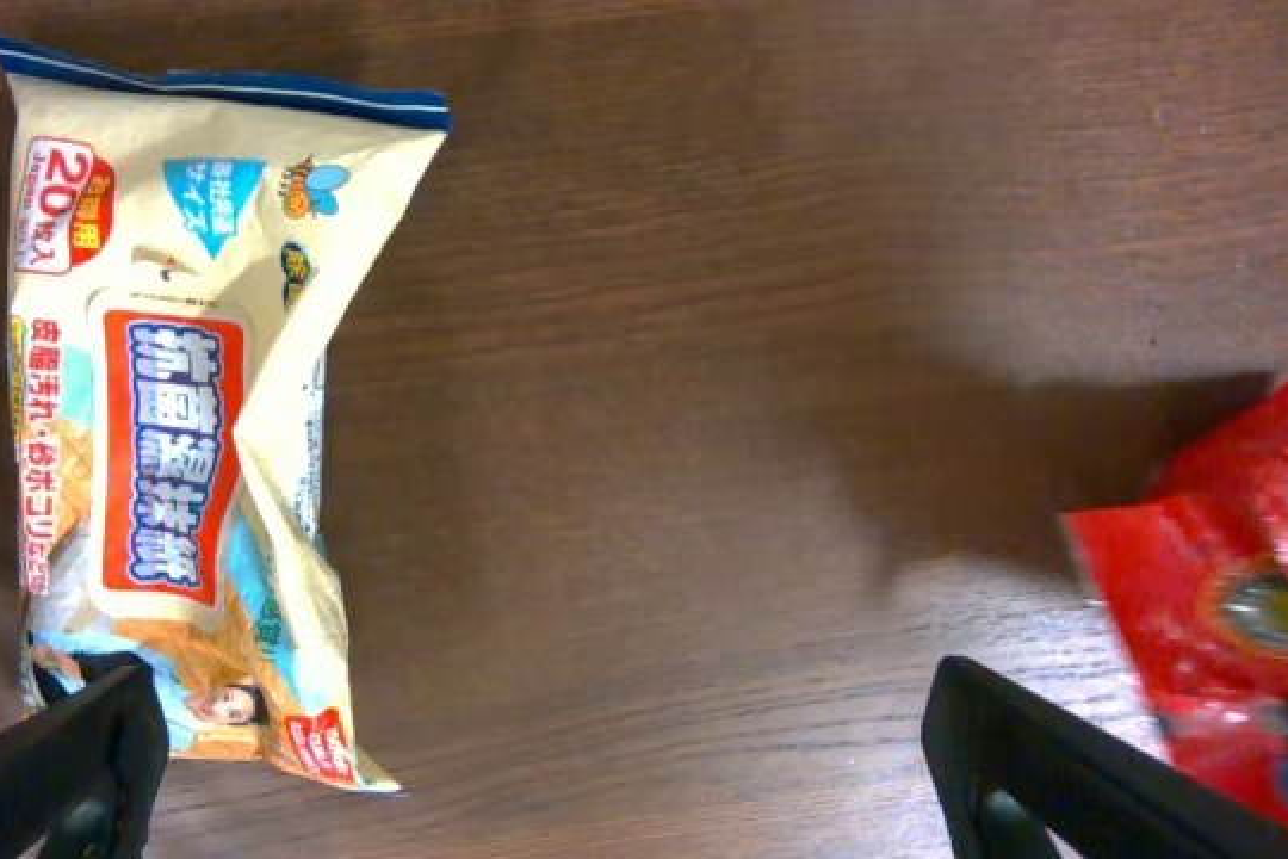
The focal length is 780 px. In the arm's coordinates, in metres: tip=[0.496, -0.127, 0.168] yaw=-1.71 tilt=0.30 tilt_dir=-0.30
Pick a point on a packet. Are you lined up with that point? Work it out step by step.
Packet: pixel (211, 189)
Where the gripper would land: (522, 446)
Error right in the image ≈ -0.085 m
Error up in the image ≈ 0.077 m
Image right, in the arm's axes = (cos(yaw), sin(yaw)) = (cos(-1.71), sin(-1.71)) = (-0.139, -0.990)
Image up, in the arm's axes = (-sin(yaw), cos(yaw)) = (0.990, -0.139)
Move = error right × image right + error up × image up = -0.085 × (-0.139, -0.990) + 0.077 × (0.990, -0.139) = (0.088, 0.073) m
Target = tip + move = (0.496, -0.127) + (0.088, 0.073) = (0.584, -0.054) m
Distance to move = √(0.088² + 0.073²) = 0.114 m
Lined up (within 0.02 m)? 0.114 ≥ 0.02, so no
